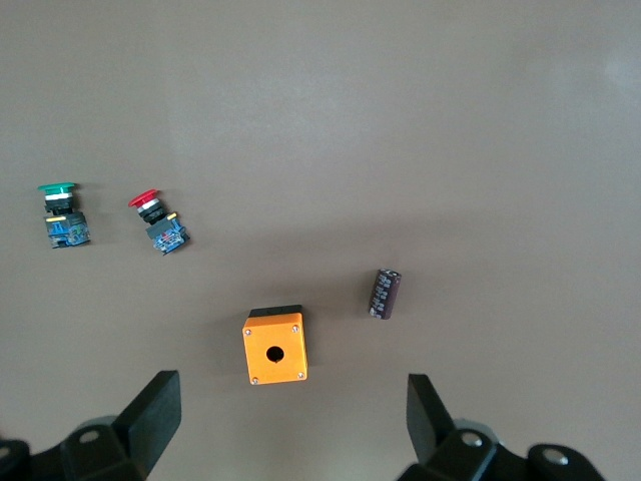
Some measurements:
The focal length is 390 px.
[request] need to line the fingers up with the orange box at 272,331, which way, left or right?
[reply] Left.
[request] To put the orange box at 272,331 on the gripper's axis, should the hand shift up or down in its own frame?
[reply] Down.
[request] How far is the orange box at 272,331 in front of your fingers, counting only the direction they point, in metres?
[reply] 0.303 metres.
